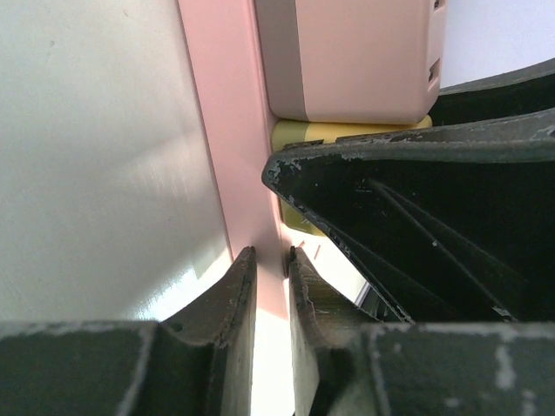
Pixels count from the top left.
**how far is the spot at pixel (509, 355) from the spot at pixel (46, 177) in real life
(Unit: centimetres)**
Roughly 9.6 cm

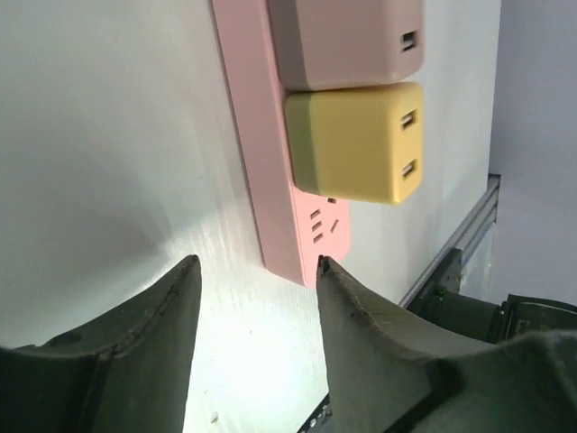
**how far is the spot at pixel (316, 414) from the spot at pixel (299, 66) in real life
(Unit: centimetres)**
Roughly 23.6 cm

